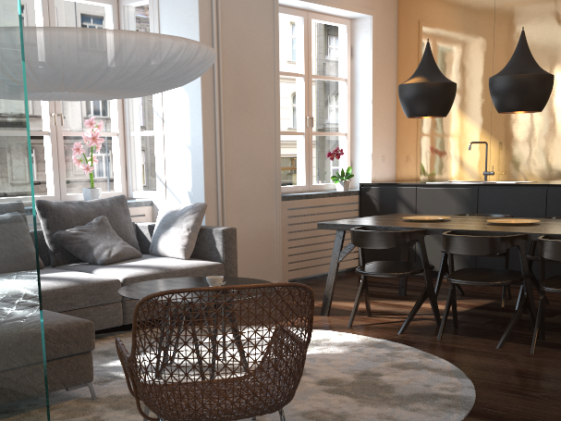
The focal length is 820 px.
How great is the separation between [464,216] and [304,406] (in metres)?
3.00

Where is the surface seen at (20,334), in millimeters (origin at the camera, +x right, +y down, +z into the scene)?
(-703, 333, 2174)

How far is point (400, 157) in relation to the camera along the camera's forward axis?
28.6ft

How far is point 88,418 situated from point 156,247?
8.49ft

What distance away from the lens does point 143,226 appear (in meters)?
6.50

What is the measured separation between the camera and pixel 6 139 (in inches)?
84.2

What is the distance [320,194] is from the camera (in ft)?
25.4

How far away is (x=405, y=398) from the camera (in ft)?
12.6

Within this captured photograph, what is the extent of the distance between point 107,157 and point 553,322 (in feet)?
166

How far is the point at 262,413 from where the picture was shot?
2.98m

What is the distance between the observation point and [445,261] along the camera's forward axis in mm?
6609

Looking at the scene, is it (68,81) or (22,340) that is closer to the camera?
(22,340)

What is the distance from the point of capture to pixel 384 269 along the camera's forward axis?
18.1ft

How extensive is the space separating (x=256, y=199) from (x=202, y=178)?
0.65m

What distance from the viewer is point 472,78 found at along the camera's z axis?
816cm

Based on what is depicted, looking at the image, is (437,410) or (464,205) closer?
(437,410)

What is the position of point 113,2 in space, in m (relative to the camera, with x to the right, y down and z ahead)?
(-1.39, -1.71, 7.05)

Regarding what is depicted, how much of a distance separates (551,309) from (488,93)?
8.84 feet

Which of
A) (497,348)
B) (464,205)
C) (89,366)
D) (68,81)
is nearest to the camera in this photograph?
(68,81)

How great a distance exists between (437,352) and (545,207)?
8.98 feet

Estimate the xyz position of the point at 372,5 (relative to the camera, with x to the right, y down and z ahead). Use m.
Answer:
(0.90, -1.98, 8.31)

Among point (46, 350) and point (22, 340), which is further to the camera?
point (46, 350)

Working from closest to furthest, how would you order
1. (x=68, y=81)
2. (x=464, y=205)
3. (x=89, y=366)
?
(x=68, y=81), (x=89, y=366), (x=464, y=205)
